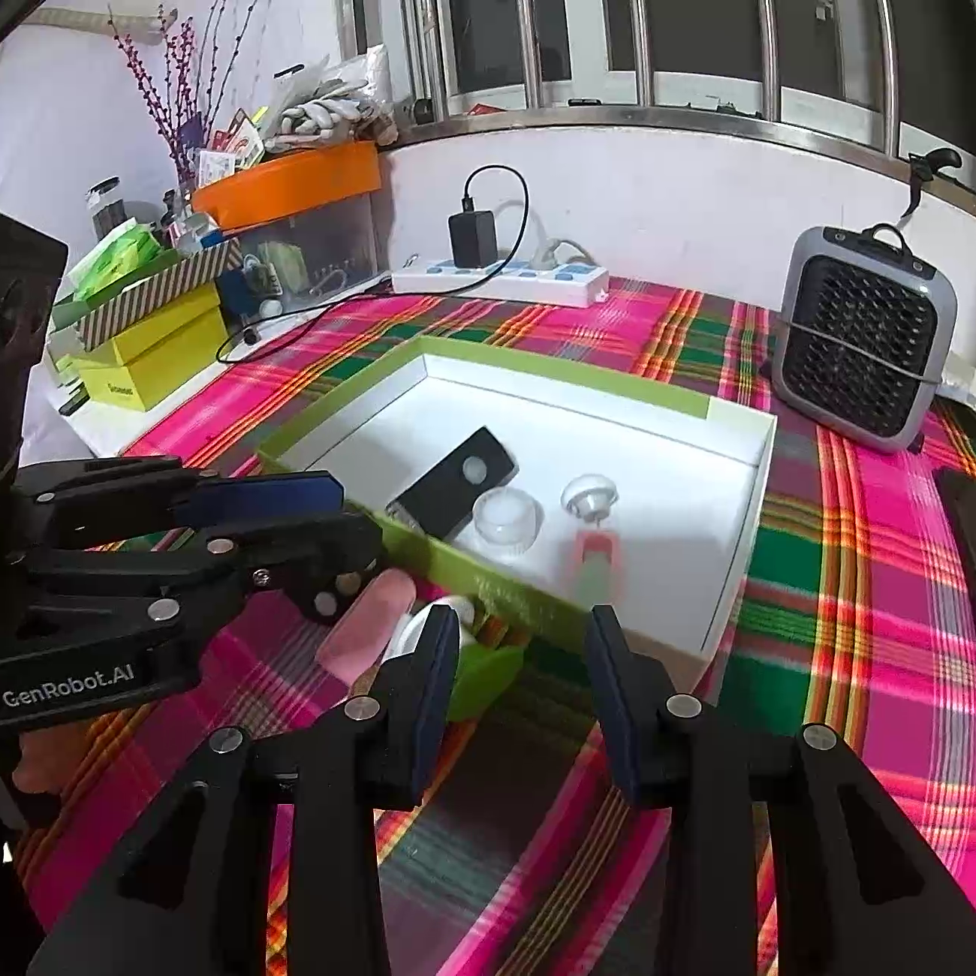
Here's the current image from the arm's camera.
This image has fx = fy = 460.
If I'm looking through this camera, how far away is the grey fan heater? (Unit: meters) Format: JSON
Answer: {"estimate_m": 0.210}
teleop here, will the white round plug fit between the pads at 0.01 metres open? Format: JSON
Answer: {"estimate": false}
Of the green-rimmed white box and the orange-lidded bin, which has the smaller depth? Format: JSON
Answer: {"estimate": "green-rimmed white box"}
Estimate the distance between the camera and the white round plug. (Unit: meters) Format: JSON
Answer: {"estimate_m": 0.204}
